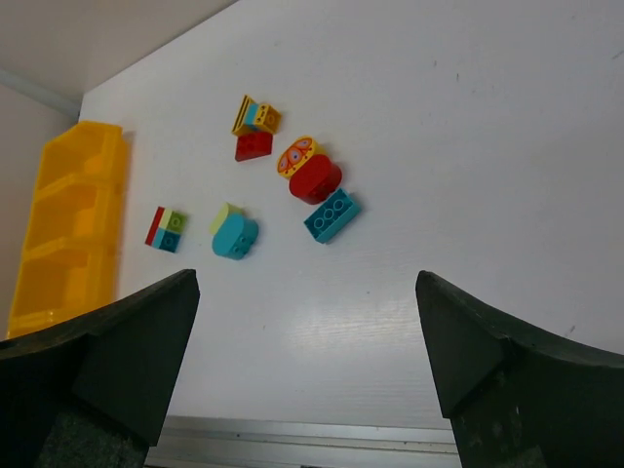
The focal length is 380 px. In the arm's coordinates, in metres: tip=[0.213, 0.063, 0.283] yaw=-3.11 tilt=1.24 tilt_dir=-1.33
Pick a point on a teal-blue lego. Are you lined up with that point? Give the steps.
Teal-blue lego: pixel (338, 209)
Where the gripper would land, going straight down: (459, 324)
Gap right in the picture ≈ -0.120 m
Gap up in the picture ≈ 0.136 m
Picture right, in the arm's axes = (cos(yaw), sin(yaw)) = (cos(-3.11), sin(-3.11)) = (-1.000, -0.032)
Picture up, in the arm's axes = (-sin(yaw), cos(yaw)) = (0.032, -1.000)
Move = gap right * picture right + gap up * picture up = -0.120 * (-1.000, -0.032) + 0.136 * (0.032, -1.000) = (0.124, -0.132) m
Target = tip + move = (0.213, 0.063) + (0.124, -0.132) = (0.337, -0.069) m
Distance to move = sqrt(0.124^2 + (-0.132)^2) = 0.181 m
Lined up (within 0.02 m)? 0.181 >= 0.02, so no
